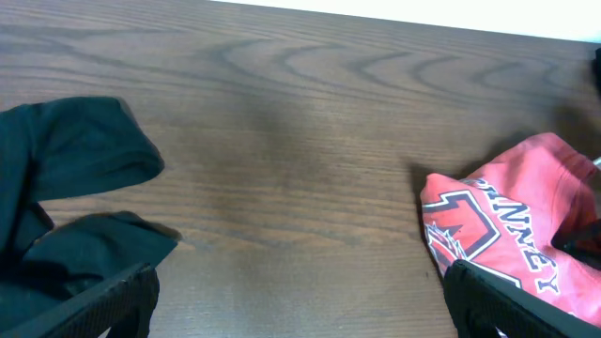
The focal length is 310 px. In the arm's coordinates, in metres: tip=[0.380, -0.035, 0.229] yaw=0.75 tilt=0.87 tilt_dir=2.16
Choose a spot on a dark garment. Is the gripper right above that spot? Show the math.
Dark garment: pixel (78, 151)
Spot straight below the gripper: (257, 291)
Error right in the image ≈ -0.190 m
Error up in the image ≈ 0.129 m
Image right, in the arm's axes = (cos(yaw), sin(yaw)) = (cos(0.75), sin(0.75)) = (0.732, 0.682)
Image up, in the arm's axes = (-sin(yaw), cos(yaw)) = (-0.682, 0.732)
Move = error right × image right + error up × image up = -0.190 × (0.732, 0.682) + 0.129 × (-0.682, 0.732) = (-0.227, -0.035) m
Target = tip + move = (0.380, -0.035) + (-0.227, -0.035) = (0.153, -0.070) m
Distance to move = √((-0.227)² + (-0.035)²) = 0.230 m
Lined up (within 0.02 m)? 0.230 ≥ 0.02, so no
